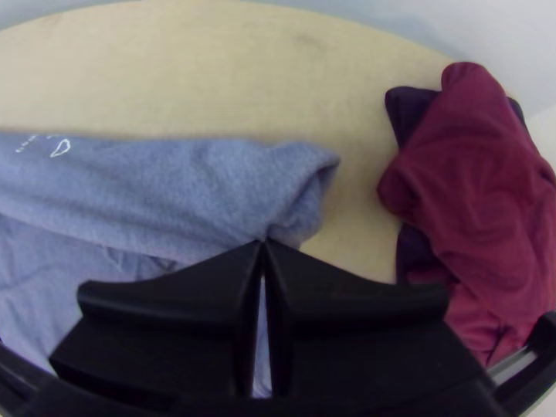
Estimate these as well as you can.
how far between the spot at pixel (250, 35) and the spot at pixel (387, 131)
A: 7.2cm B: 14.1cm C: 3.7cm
B
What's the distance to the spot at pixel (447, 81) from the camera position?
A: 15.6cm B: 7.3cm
A
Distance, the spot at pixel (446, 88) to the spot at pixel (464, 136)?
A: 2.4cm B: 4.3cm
B
